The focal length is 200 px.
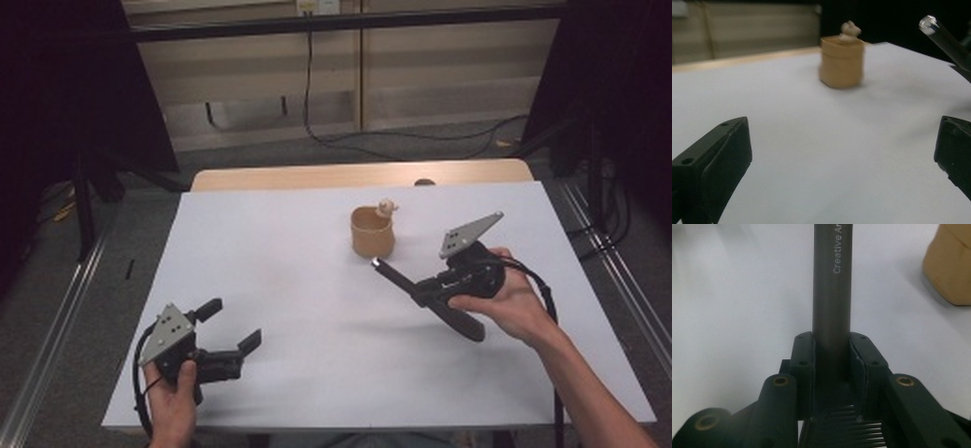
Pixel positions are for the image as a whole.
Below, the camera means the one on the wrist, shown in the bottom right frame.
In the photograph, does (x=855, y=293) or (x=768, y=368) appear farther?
(x=855, y=293)

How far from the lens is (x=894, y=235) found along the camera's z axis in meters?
0.263

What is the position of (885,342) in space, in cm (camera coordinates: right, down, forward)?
(6.2, 0.6, 20.0)

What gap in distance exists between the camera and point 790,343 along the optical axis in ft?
0.687

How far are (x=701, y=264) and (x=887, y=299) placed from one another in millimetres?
252

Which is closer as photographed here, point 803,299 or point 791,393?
point 791,393

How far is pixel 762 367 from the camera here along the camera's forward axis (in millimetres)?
200

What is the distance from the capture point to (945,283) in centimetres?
19.8

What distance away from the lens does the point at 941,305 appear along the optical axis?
0.694 feet

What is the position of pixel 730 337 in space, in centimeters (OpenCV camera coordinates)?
(-10.0, 0.2, 21.8)

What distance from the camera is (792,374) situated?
0.071m

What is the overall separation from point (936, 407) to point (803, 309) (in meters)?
0.184

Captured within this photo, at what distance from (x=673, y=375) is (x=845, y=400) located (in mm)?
201

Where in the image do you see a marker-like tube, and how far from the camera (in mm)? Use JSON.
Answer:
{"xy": [832, 285], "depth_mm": 77}

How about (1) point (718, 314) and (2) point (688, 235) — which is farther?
(2) point (688, 235)

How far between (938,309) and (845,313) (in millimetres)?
170

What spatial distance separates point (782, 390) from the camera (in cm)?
6.3

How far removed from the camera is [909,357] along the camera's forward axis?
19.1cm
